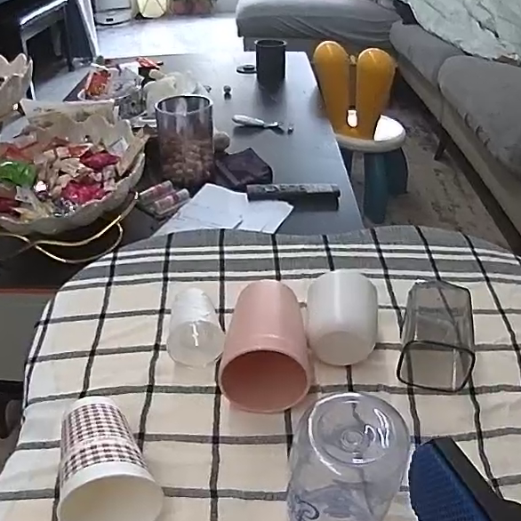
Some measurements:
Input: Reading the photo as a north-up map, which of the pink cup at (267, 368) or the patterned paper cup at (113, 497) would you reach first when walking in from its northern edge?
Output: The pink cup
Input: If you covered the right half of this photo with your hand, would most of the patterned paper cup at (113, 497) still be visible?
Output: Yes
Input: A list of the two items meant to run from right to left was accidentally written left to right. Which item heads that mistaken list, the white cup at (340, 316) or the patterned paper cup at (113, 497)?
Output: The patterned paper cup
